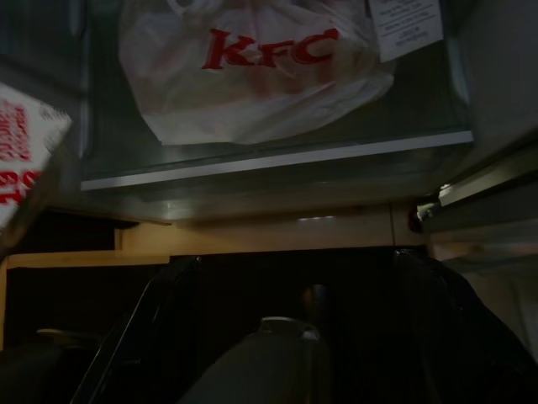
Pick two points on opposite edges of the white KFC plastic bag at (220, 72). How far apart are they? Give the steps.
Actual span ≈ 22.4 cm
Opposite edges: (125, 72), (391, 72)
Span in pixels = 391 − 125 = 266 px
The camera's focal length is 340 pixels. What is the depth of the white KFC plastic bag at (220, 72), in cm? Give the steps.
Depth = focal length × actual span ÷ span in pixels = 340 × 22.4 ÷ 266 = 28.6 cm
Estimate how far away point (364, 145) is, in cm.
31.7
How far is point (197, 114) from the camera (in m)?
0.320
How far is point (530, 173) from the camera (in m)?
0.252
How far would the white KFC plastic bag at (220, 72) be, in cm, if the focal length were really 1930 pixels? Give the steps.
Depth = focal length × actual span ÷ span in pixels = 1930 × 22.4 ÷ 266 = 162.5 cm
